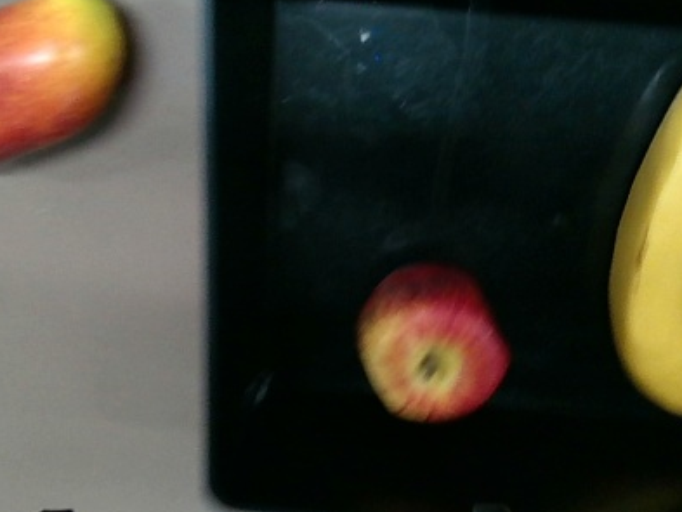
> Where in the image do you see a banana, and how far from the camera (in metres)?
681,252, 0.319 meters
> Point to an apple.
432,341
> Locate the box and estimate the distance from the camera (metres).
455,105, 0.333 meters
